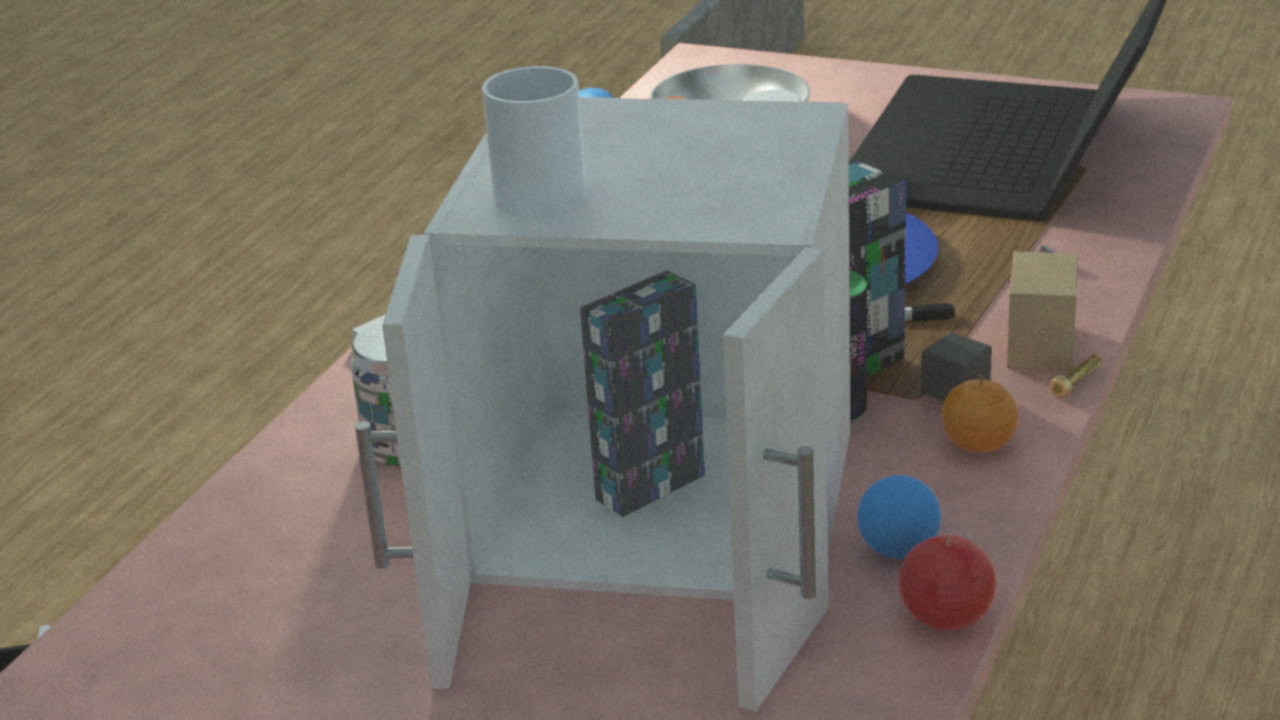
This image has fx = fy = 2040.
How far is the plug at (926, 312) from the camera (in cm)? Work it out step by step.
Physical size: about 4.8 cm
Edges: (905, 314), (954, 310)
Apparent size = sqrt((954 - 905)^2 + (314 - 310)^2) = 49 px
Distance = focal length * physical size / apparent size = 2040 * 4.8 / 49 = 199.8 cm
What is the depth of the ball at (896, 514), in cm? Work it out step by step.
Physical size: about 6.5 cm
Edges: (863, 538), (931, 491)
Apparent size = sqrt((931 - 863)^2 + (538 - 491)^2) = 83 px
Distance = focal length * physical size / apparent size = 2040 * 6.5 / 83 = 159.8 cm
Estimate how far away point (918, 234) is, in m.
2.103
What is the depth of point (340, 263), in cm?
398.9
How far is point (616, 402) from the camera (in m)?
1.638
